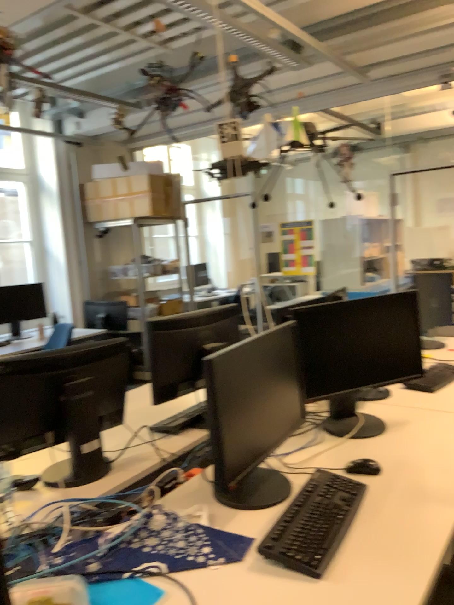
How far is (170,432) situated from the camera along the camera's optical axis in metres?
2.12

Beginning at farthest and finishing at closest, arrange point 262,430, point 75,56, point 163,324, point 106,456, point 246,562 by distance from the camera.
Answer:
point 75,56
point 163,324
point 106,456
point 262,430
point 246,562

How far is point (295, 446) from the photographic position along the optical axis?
1866 mm

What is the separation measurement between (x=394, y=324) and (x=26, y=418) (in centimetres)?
141

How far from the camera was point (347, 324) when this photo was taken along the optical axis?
6.42 ft

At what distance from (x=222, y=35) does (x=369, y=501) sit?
2993 millimetres

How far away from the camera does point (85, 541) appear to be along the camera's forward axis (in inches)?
47.2

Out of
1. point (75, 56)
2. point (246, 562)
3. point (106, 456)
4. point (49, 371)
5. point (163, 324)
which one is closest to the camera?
point (246, 562)

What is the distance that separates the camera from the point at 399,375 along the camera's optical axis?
2068 mm

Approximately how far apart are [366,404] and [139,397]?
39.5 inches

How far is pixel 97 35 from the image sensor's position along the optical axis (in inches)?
150

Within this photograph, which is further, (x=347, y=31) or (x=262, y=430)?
(x=347, y=31)

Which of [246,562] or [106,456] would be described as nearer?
[246,562]

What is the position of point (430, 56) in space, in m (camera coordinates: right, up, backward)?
(1.52, 1.84, -3.83)

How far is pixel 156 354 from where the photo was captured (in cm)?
208

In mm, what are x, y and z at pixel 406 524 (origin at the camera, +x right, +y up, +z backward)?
(468, -586, -1332)

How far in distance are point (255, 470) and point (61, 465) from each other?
2.55 feet

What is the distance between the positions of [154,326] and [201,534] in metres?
0.93

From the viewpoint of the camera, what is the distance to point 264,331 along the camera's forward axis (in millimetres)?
1596

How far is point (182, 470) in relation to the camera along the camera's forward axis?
1.77 metres

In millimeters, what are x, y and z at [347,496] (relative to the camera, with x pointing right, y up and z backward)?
(344, -563, -1465)

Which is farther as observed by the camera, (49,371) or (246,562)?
(49,371)

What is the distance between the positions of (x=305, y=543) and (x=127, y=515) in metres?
0.51
